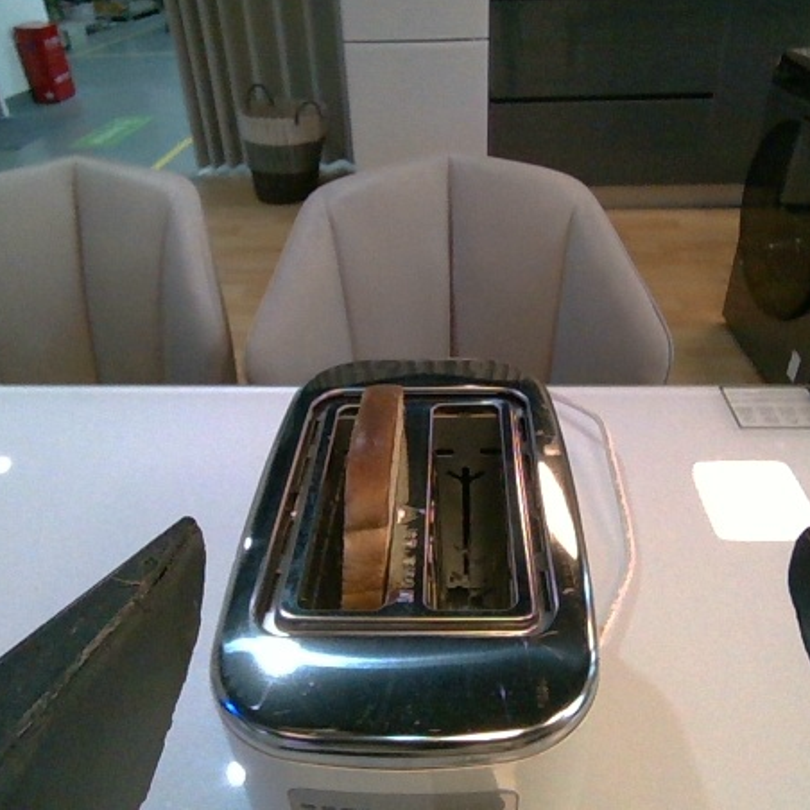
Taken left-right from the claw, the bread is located 3 centimeters to the left.
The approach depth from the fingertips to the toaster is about 10 centimeters.
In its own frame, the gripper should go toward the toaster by 2 centimeters to the left and 15 centimeters down.
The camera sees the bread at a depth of 30 centimeters.
